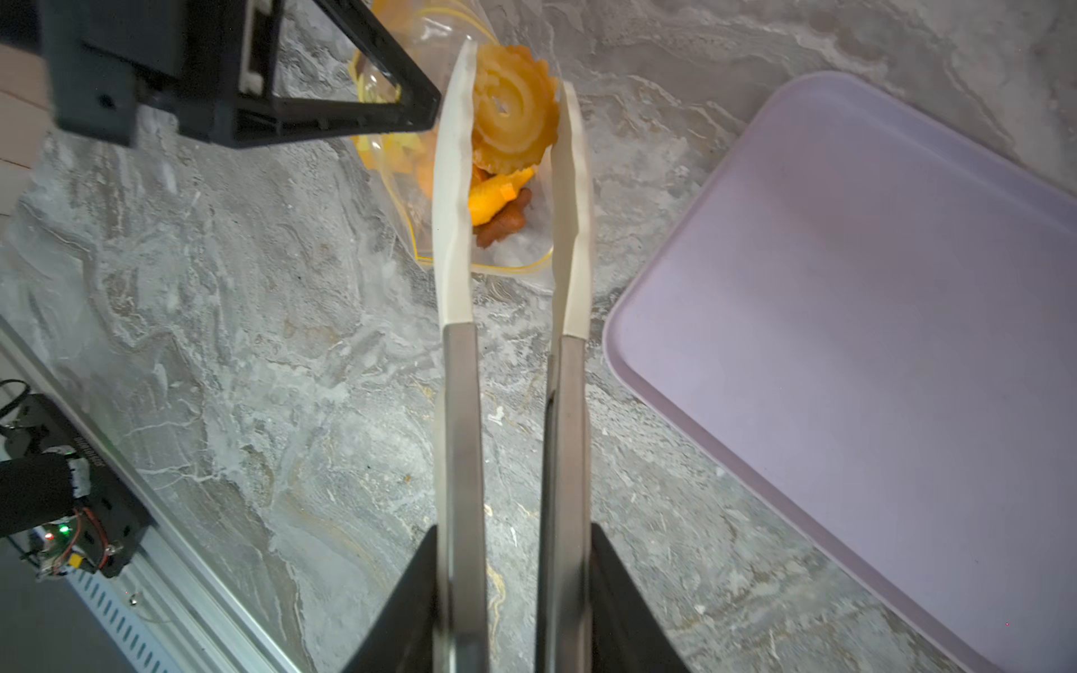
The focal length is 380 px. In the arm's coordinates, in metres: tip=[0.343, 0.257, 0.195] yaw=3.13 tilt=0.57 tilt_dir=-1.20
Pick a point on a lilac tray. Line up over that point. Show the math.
Lilac tray: pixel (843, 326)
Where the gripper would land: (583, 425)
Gap right in the image: about 0.161 m
Gap up in the image: about 0.066 m
Image right, in the arm's axes = (cos(yaw), sin(yaw)) = (cos(3.13), sin(3.13)) = (-1.000, 0.012)
Image up, in the arm's axes = (-sin(yaw), cos(yaw)) = (-0.012, -1.000)
Move = gap right * image right + gap up * image up = 0.161 * (-1.000, 0.012) + 0.066 * (-0.012, -1.000) = (-0.162, -0.064) m
Target = tip + move = (0.343, 0.257) + (-0.162, -0.064) = (0.181, 0.193) m
Length of the move = sqrt((-0.162)^2 + (-0.064)^2) = 0.174 m
Already lined up (within 0.02 m)? 0.174 >= 0.02, so no
